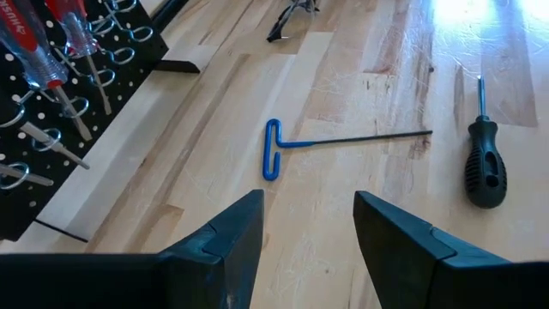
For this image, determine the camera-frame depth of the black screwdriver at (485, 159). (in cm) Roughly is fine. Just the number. 23
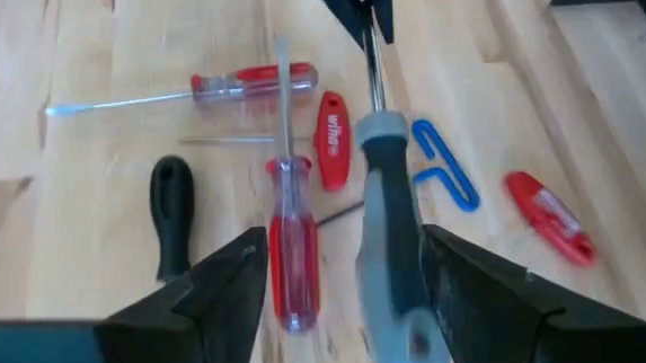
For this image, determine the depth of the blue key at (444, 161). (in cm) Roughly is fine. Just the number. 28
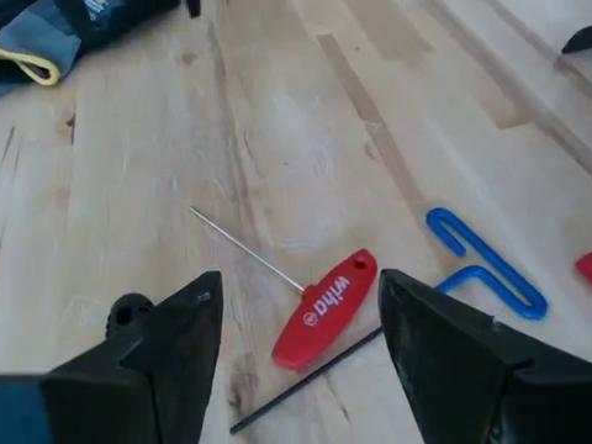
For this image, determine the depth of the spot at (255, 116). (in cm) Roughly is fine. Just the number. 31
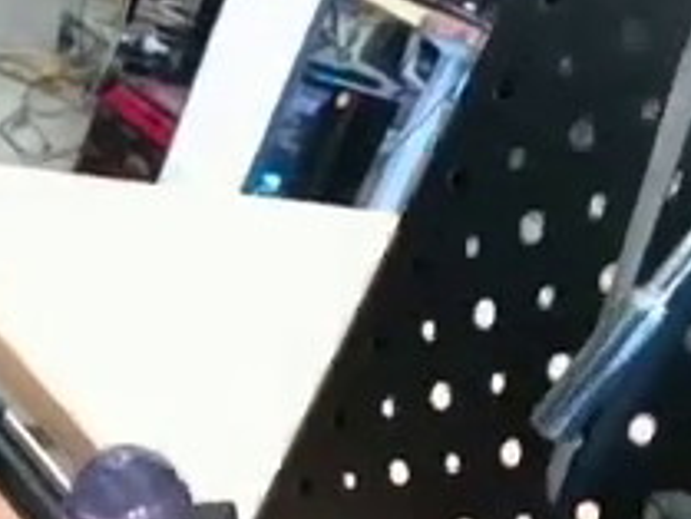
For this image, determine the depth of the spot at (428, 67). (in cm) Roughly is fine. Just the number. 340
